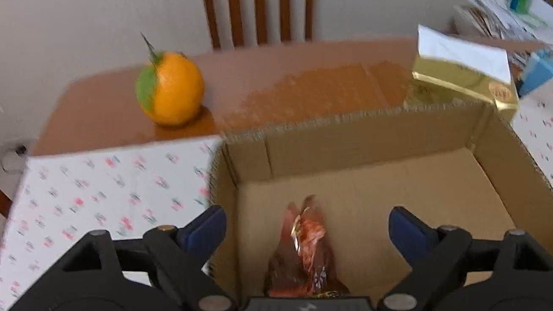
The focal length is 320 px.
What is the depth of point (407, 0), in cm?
111.0
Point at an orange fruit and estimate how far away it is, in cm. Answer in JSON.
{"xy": [168, 85], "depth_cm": 30.7}
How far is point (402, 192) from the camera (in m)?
0.276
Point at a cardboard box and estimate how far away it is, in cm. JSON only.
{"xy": [453, 164], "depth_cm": 29.8}
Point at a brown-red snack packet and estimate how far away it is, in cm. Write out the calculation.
Pixel: (302, 259)
Opposite edges: (268, 264), (330, 244)
Size in the image = √((330 − 268)² + (264 − 244)²) = 65 px
True size ≈ 4.5 cm
Depth = focal length × true size ÷ size in the image = 320 × 4.5 ÷ 65 = 22.2 cm
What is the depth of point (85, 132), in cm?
33.9
